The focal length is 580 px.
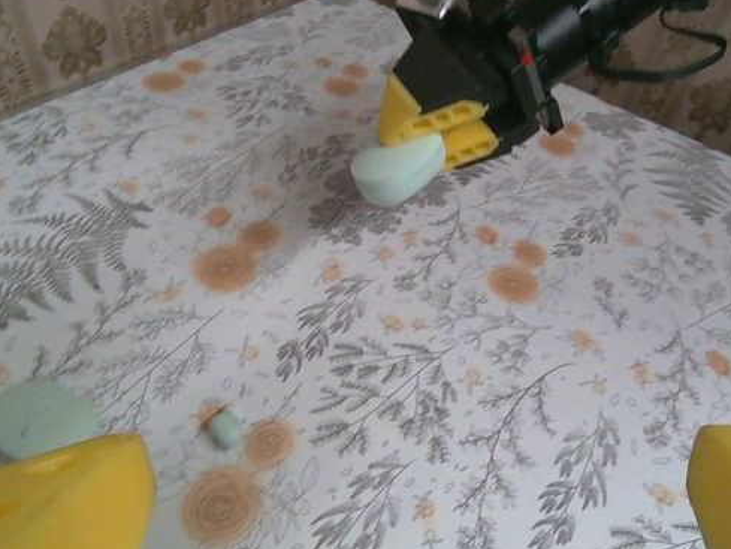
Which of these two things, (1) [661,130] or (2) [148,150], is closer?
(2) [148,150]

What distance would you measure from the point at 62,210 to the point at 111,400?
18.0cm

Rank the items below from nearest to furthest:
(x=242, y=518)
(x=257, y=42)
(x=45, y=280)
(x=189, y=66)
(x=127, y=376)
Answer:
1. (x=242, y=518)
2. (x=127, y=376)
3. (x=45, y=280)
4. (x=189, y=66)
5. (x=257, y=42)

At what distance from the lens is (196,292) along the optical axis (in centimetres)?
42.0

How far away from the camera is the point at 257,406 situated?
36.6 cm

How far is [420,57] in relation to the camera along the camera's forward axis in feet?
1.050

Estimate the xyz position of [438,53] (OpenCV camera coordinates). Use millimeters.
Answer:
(41, -123, 315)

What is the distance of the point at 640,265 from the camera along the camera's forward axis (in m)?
0.483

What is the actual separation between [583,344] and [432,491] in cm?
16.3

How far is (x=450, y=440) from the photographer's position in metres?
0.361

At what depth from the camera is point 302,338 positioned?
403 millimetres

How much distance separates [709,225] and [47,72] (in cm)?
66.0

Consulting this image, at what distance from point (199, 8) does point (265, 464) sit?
0.562 m

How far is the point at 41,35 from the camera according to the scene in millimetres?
556

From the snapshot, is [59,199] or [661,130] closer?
[59,199]

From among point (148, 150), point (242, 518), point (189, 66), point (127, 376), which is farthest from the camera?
point (189, 66)

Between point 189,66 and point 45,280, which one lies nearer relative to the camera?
point 45,280

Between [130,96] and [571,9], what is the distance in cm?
43.7

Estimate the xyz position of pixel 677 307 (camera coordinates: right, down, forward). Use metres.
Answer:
(0.253, 0.027, 0.453)

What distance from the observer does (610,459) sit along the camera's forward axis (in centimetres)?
36.0

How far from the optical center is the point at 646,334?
1.417 ft

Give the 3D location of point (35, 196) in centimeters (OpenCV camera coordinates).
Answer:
(-25.7, -6.1, 46.8)

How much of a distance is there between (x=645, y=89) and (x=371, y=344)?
0.529 metres
